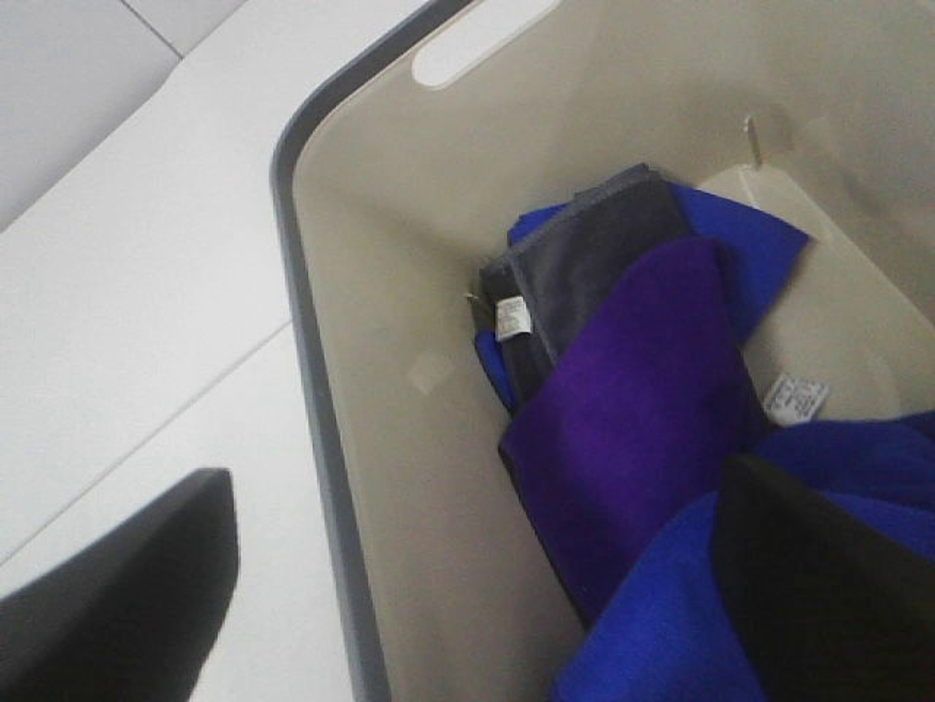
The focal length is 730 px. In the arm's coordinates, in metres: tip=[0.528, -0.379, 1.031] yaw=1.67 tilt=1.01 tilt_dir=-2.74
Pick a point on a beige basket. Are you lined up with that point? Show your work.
Beige basket: pixel (320, 424)
Spot straight below the gripper: (730, 701)
Offset right in the image ≈ -0.095 m
Offset up in the image ≈ 0.073 m
Image right, in the arm's axes = (cos(yaw), sin(yaw)) = (cos(1.67), sin(1.67)) = (-0.099, 0.995)
Image up, in the arm's axes = (-sin(yaw), cos(yaw)) = (-0.995, -0.099)
Move = offset right × image right + offset up × image up = -0.095 × (-0.099, 0.995) + 0.073 × (-0.995, -0.099) = (-0.063, -0.102) m
Goal = tip + move = (0.528, -0.379) + (-0.063, -0.102) = (0.465, -0.481) m
Distance to move = √((-0.063)² + (-0.102)²) = 0.120 m
Lined up (within 0.02 m)? 0.120 ≥ 0.02, so no
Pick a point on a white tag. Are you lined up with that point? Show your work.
White tag: pixel (513, 318)
Spot straight below the gripper: (730, 701)
Offset right in the image ≈ -0.072 m
Offset up in the image ≈ 0.196 m
Image right, in the arm's axes = (cos(yaw), sin(yaw)) = (cos(1.67), sin(1.67)) = (-0.099, 0.995)
Image up, in the arm's axes = (-sin(yaw), cos(yaw)) = (-0.995, -0.099)
Move = offset right × image right + offset up × image up = -0.072 × (-0.099, 0.995) + 0.196 × (-0.995, -0.099) = (-0.188, -0.091) m
Goal = tip + move = (0.528, -0.379) + (-0.188, -0.091) = (0.340, -0.470) m
Distance to move = √((-0.188)² + (-0.091)²) = 0.209 m
Lined up (within 0.02 m)? 0.209 ≥ 0.02, so no
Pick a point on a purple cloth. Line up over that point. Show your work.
Purple cloth: pixel (643, 397)
Spot straight below the gripper: (730, 701)
Offset right in the image ≈ -0.004 m
Offset up in the image ≈ 0.123 m
Image right, in the arm's axes = (cos(yaw), sin(yaw)) = (cos(1.67), sin(1.67)) = (-0.099, 0.995)
Image up, in the arm's axes = (-sin(yaw), cos(yaw)) = (-0.995, -0.099)
Move = offset right × image right + offset up × image up = -0.004 × (-0.099, 0.995) + 0.123 × (-0.995, -0.099) = (-0.122, -0.016) m
Goal = tip + move = (0.528, -0.379) + (-0.122, -0.016) = (0.406, -0.395) m
Distance to move = √((-0.122)² + (-0.016)²) = 0.123 m
Lined up before the move (within 0.02 m)? 0.123 ≥ 0.02, so no
